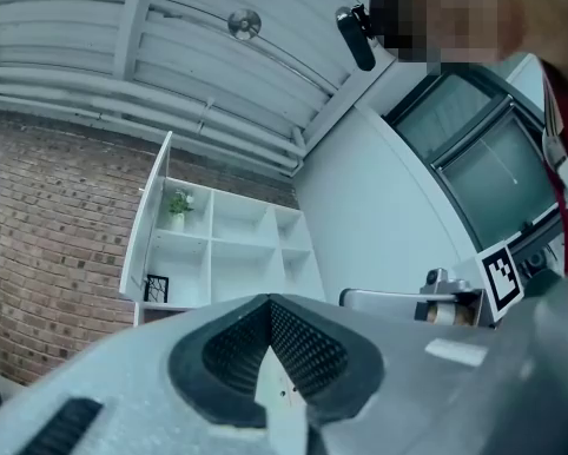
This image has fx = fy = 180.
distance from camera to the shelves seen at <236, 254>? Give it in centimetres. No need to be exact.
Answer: The shelves seen at <236, 254> sits about 105 cm away.
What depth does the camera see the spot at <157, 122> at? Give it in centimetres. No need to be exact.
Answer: The camera is 103 cm from the spot at <157, 122>.
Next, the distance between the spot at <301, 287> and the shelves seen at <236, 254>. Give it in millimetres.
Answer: Roughly 503 mm in a straight line.
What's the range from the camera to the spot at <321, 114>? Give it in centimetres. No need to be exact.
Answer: Somewhere near 161 cm.
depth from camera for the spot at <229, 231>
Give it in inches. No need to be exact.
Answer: It's about 46 in away.
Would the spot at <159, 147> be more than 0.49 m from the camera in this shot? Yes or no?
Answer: yes
